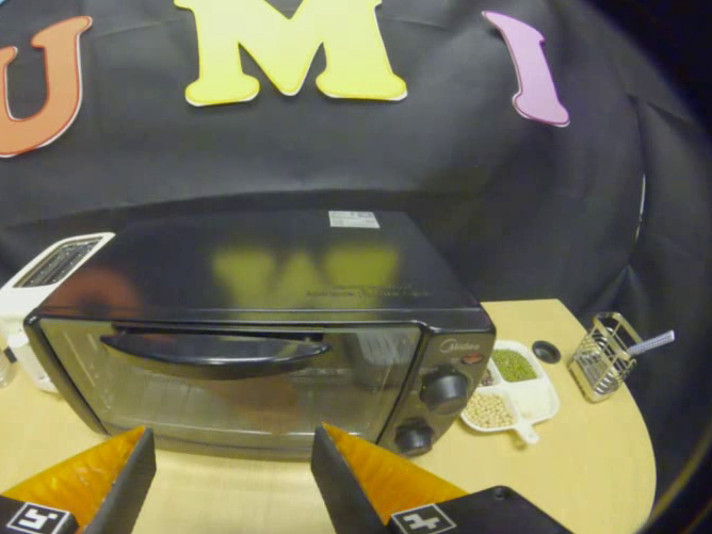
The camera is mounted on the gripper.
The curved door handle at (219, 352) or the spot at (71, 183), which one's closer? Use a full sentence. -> Of the spot at (71, 183) and the curved door handle at (219, 352), nearest the camera position is the curved door handle at (219, 352).
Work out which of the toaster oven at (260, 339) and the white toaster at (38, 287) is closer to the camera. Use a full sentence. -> The toaster oven at (260, 339) and the white toaster at (38, 287) differ in depth, and the closer of them is the toaster oven.
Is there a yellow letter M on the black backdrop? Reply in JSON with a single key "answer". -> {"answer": "yes"}
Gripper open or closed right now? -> The gripper is open.
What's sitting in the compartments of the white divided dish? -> Green and pale beans or grains are in the white divided dish.
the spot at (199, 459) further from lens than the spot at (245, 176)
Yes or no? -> No
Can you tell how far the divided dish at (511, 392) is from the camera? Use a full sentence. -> The divided dish at (511, 392) sits 376 millimeters from the camera.
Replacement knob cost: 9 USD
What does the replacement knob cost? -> 9 USD
